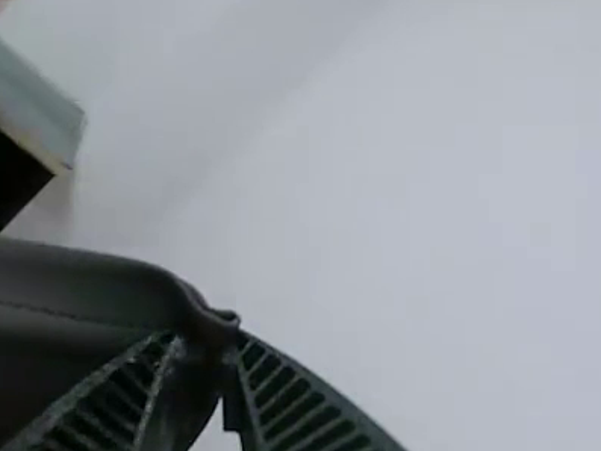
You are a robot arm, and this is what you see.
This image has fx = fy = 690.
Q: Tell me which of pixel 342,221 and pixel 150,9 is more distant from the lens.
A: Farther: pixel 150,9
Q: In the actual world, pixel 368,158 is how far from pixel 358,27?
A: About 21.7 cm.
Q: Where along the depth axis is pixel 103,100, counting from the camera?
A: It's 119.4 cm away.
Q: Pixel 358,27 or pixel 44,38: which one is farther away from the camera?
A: Farther: pixel 44,38
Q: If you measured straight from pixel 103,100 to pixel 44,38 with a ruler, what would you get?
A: Around 14.0 cm, point to point.
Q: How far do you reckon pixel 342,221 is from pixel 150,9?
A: Straight line: 62.2 cm.
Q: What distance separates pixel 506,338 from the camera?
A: The depth is 56.6 cm.
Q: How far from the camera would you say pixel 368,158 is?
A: I'd estimate 76.6 cm.
